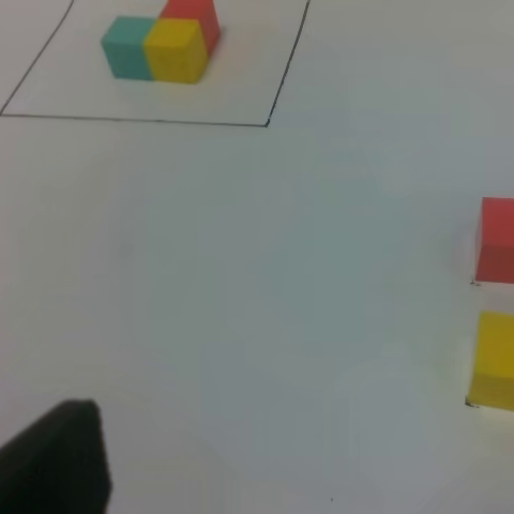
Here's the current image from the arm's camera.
L/R of the red cube @ x=512, y=241 w.r.t. gripper = right
hand lateral shift for the yellow cube @ x=512, y=363 (mm; positive means right) = +110
the red cube @ x=512, y=241 z distance from camera (mm) = 405
axial distance tip to the yellow cube @ x=512, y=363 (mm) = 202
